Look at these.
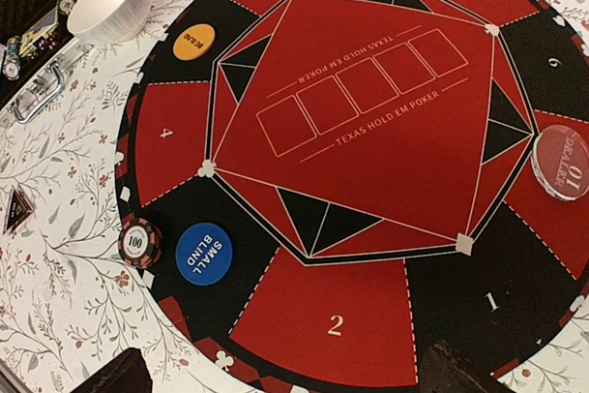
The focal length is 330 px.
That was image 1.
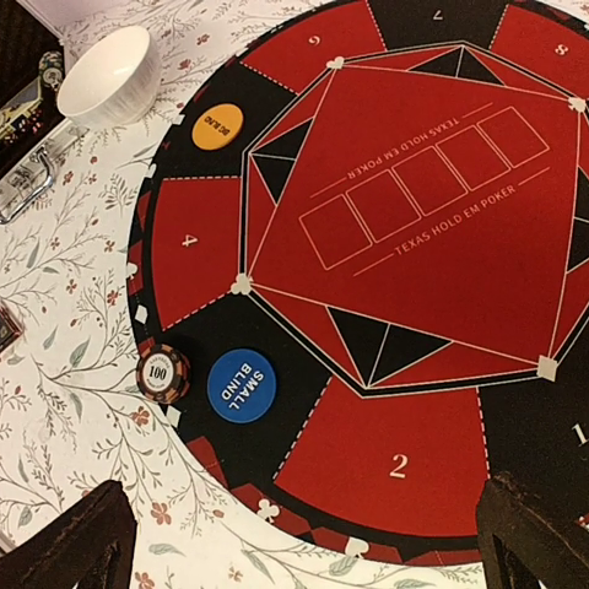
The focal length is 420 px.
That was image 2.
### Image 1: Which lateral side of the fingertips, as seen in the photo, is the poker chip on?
left

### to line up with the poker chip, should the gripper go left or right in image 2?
left

